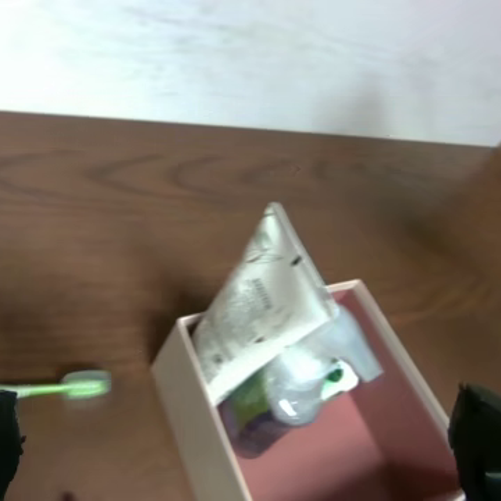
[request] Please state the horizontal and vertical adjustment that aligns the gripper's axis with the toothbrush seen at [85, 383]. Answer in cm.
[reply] Left: 10.9 cm, down: 17.5 cm
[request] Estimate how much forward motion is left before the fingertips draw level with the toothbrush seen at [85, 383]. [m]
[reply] 0.200 m
